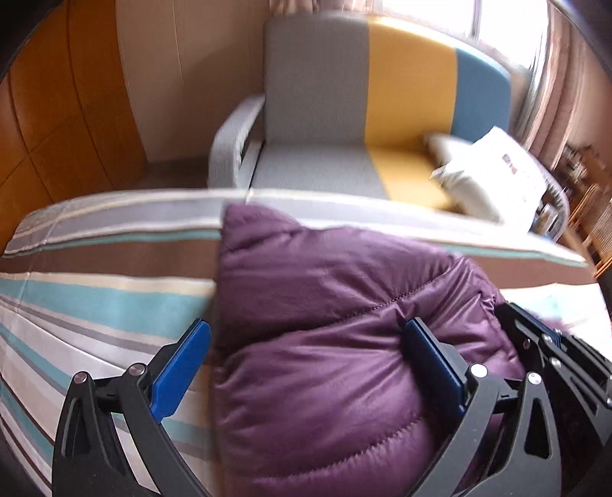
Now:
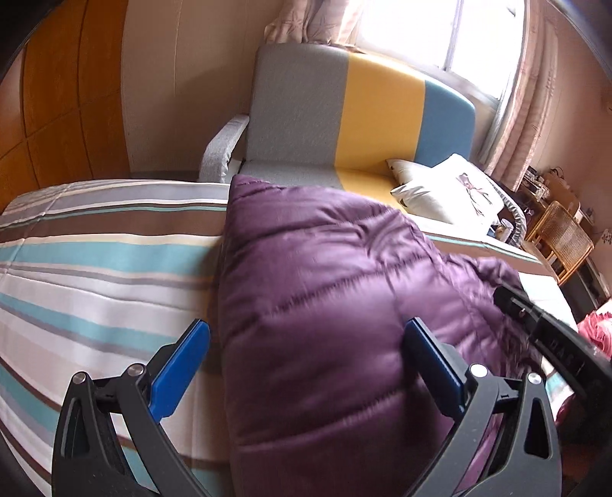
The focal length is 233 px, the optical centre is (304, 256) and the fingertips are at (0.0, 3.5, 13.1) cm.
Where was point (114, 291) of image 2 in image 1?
[111, 354]
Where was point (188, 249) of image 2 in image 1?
[183, 301]
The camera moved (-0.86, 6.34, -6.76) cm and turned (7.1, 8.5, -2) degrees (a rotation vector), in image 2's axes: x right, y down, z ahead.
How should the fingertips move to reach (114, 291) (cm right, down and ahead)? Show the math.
In image 1: (111, 354)
Lens distortion: too large to triangulate
Depth: about 16.8 cm
Right of the camera: about -18.4 cm
Down from the camera: about 3.4 cm
Offset = (right, down, depth) - fingertips = (-18.4, 3.4, 16.8) - (0.0, 3.5, 13.1) = (-18.4, -0.1, 3.7) cm
Between the fingers? no
